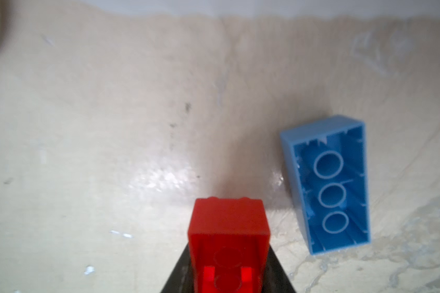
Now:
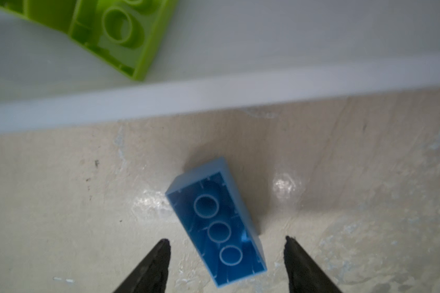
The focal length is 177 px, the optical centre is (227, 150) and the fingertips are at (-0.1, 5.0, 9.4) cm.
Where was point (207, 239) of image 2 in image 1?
[314, 202]
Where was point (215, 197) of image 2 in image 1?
[341, 155]
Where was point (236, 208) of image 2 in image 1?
[364, 170]
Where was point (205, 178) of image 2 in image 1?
[342, 131]
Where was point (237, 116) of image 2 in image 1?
[362, 70]
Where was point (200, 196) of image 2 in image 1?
[325, 152]
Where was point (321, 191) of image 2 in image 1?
[425, 168]
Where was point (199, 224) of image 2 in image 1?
[306, 186]
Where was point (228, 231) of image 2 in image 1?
[341, 196]
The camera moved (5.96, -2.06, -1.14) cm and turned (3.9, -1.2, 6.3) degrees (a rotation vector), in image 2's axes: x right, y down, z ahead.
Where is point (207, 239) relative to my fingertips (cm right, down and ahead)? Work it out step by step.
Match in image 1: (314, 202)
Lens distortion: small
Without the rotation = (314, 202) rotated by (-3.9, 1.2, -6.3) degrees = (327, 206)
Shift in x = 327 - 207 = 120 px
Pixels from centre = 327 - 227 = 100 px
Depth = (focal length * move right - pixels from centre * move ahead) / shift = (177 * 5.96 - 100 * (-1.14)) / 120 = (1054.92 - (-114)) / 120 = 1168.92 / 120 = 9.7 cm
Right of the camera: about -1.1 cm
Down from the camera: about 4.6 cm
Offset = (right, down, depth) - fingertips = (-1.1, 4.6, 9.7) - (-0.1, 5.0, 9.4) = (-1.0, -0.4, 0.3) cm
Between the fingers? yes
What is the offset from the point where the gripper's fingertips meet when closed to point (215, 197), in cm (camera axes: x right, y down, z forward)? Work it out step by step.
Match in image 1: (341, 155)
Lens distortion: small
Without the rotation = (341, 155) rotated by (-3.9, 1.2, -6.3) degrees = (347, 154)
Shift in x = 347 - 215 = 132 px
Pixels from centre = 347 - 227 = 120 px
Depth = (focal length * move right - pixels from centre * move ahead) / shift = (177 * 5.96 - 120 * (-1.14)) / 132 = (1054.92 - (-136.8)) / 132 = 1191.72 / 132 = 9.0 cm
Right of the camera: about -0.6 cm
Down from the camera: about 2.2 cm
Offset = (right, down, depth) - fingertips = (-0.6, 2.2, 9.0) - (-0.1, 5.0, 9.4) = (-0.5, -2.8, -0.4) cm
Between the fingers? no
